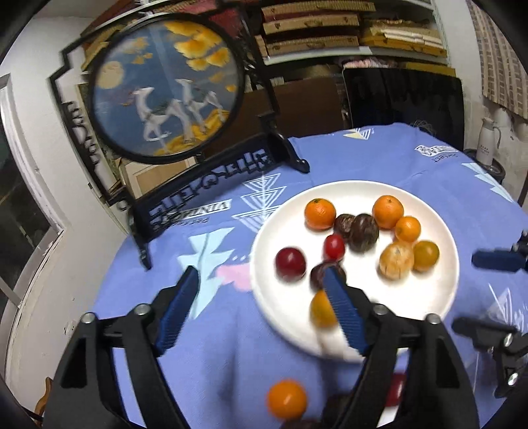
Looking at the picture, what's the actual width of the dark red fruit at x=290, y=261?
around 3.3 cm
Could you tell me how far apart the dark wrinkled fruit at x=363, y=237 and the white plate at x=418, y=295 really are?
around 9.8 cm
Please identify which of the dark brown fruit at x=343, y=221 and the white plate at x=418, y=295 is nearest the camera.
the white plate
